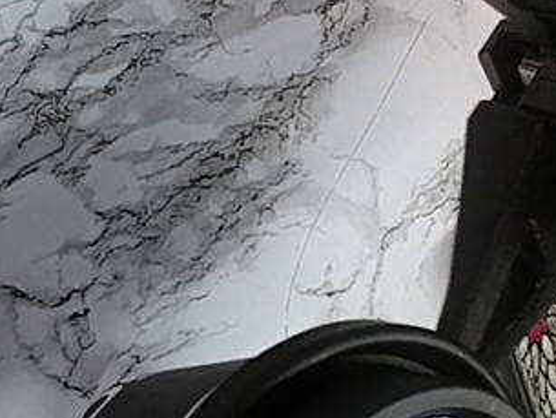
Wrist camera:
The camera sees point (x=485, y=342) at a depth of six inches.
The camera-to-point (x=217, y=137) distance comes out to nine inches.
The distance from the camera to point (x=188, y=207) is eight inches.
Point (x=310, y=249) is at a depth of ten inches.
